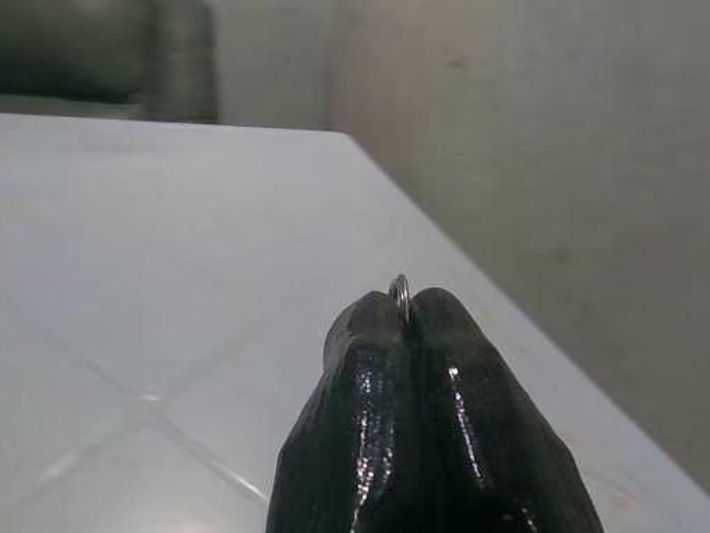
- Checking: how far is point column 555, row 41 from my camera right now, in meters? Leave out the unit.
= 0.796
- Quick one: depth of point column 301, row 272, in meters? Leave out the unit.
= 0.404
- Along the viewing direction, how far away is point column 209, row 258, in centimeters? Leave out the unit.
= 41.0
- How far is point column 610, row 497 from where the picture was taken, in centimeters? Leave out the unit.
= 23.5
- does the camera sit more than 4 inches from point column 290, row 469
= no
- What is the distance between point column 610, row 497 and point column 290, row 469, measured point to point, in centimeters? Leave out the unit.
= 21.9
